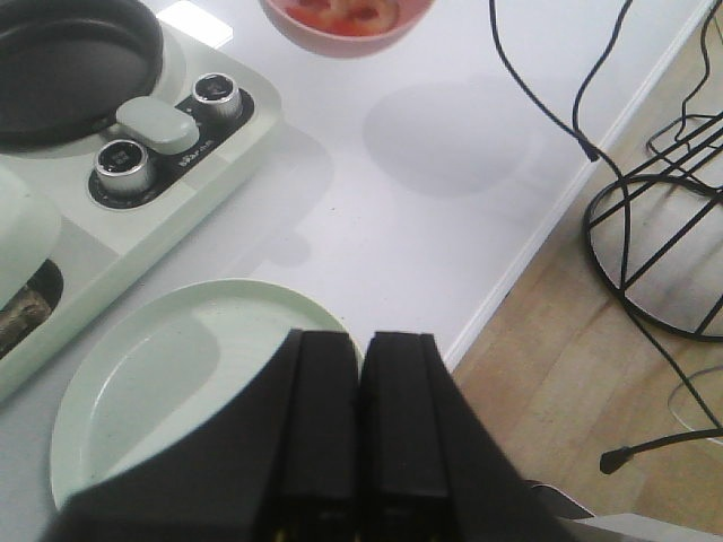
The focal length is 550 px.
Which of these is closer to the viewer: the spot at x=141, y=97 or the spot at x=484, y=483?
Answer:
The spot at x=484, y=483
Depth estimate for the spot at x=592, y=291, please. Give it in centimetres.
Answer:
135.9 cm
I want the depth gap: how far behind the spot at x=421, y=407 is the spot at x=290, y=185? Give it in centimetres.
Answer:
36.4 cm
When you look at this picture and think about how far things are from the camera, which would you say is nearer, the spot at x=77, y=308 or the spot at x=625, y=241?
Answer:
The spot at x=77, y=308
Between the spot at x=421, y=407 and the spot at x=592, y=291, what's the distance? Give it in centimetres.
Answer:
138.9 cm
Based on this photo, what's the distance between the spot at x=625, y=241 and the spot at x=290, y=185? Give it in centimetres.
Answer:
123.1 cm
